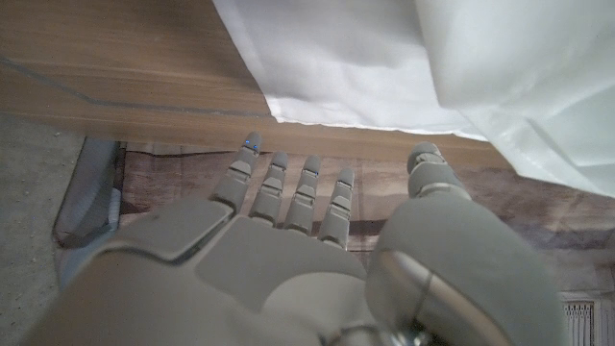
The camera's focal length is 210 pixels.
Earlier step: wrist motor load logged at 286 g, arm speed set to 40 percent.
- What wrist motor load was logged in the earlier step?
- 286 g
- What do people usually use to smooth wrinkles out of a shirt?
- A clothes iron
- How far into the scene is the point seen at 404,66, counting from the camera?
- 6.6 inches
- What's the depth to the spot at 346,63?
- 6.7 inches
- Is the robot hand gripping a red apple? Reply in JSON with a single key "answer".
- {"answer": "no"}
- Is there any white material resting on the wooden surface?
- Yes, white material is lying on the wooden surface.
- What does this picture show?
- A grey robotic hand with its fingers extended reaches toward a wooden surface with white fabric draped on it.
- the spot at 86,92 vs the spot at 367,21, which is further away
- The spot at 86,92
- What's the 3D distance the point seen at 404,66 to the spot at 329,141?
- 9.6 inches
